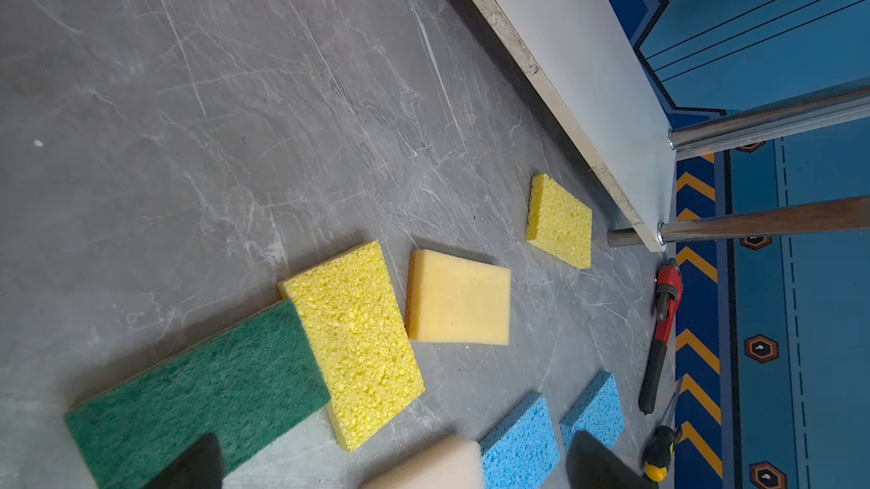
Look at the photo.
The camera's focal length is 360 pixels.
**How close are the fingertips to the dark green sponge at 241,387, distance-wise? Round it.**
0.14m from the fingertips.

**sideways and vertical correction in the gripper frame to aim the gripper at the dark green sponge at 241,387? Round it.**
It's 0.09m to the left and 0.07m down.

